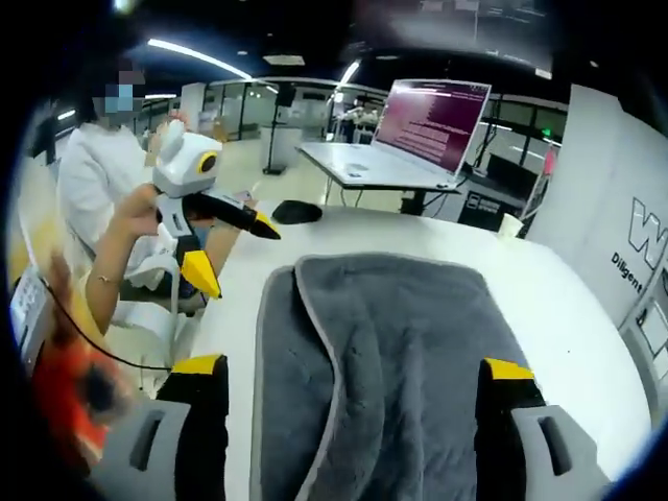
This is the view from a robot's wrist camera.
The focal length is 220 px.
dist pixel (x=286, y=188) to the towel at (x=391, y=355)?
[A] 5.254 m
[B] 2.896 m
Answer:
[B]
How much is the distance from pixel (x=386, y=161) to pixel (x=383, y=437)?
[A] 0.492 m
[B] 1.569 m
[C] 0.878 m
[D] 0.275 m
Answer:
[A]
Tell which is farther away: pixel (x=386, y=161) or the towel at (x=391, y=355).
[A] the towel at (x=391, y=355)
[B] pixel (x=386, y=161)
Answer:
[B]
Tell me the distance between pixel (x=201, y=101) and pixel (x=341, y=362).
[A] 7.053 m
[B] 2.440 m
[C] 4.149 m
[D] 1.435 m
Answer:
[A]
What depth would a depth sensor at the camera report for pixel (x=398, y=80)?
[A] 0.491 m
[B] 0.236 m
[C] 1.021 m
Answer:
[A]
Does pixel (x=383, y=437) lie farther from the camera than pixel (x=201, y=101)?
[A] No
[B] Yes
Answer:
[A]
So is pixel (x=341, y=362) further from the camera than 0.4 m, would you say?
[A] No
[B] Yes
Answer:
[A]
